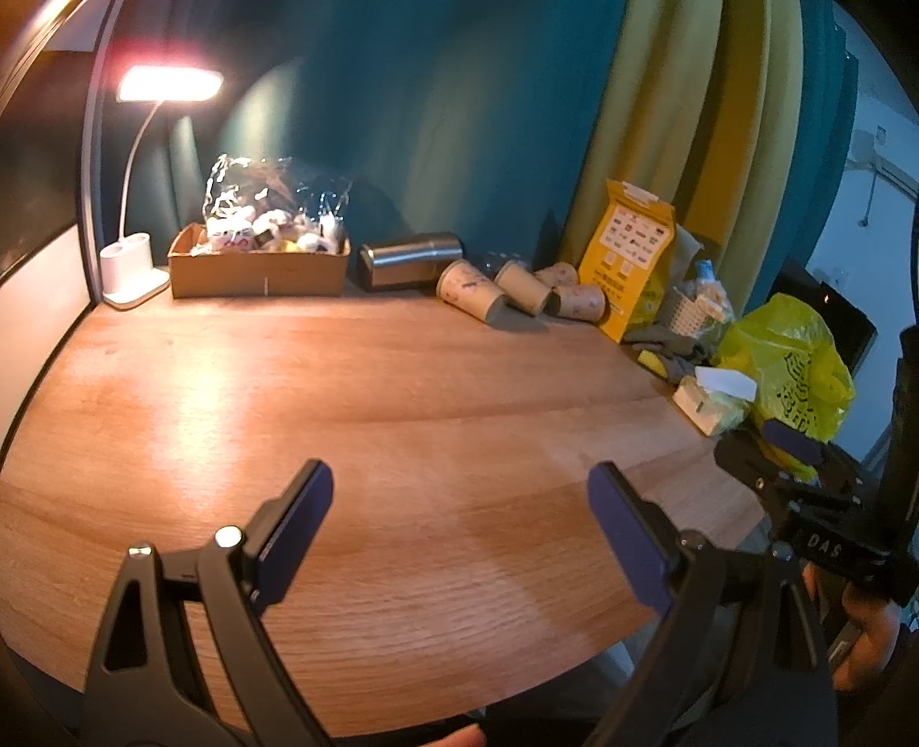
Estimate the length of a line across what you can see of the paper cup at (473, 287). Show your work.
True span ≈ 5.9 cm
Opposite edges: (460, 308), (482, 274)
Span in pixels = sqrt((482 - 460)^2 + (308 - 274)^2) = 40 px
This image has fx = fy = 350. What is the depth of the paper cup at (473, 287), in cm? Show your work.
Distance from the camera = focal length * true span / span in pixels = 350 * 5.9 / 40 = 51.6 cm
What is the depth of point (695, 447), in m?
0.39
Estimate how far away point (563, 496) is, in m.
0.29
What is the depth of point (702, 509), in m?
0.31
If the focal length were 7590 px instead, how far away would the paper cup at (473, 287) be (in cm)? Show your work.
Distance from the camera = focal length * true span / span in pixels = 7590 * 5.9 / 40 = 1119.5 cm
